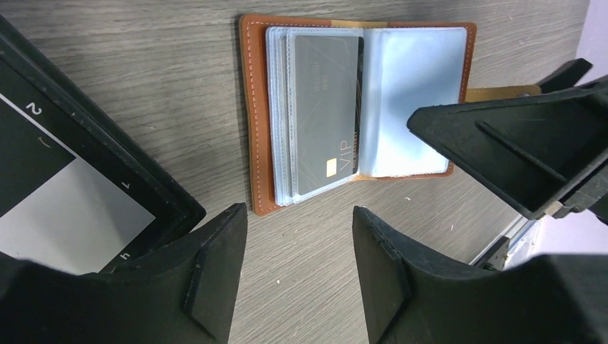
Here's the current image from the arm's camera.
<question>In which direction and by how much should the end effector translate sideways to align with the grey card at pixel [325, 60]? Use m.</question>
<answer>Right by 0.015 m</answer>
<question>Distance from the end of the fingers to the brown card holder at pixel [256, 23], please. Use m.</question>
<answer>0.090 m</answer>
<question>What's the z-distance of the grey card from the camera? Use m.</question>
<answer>0.165 m</answer>
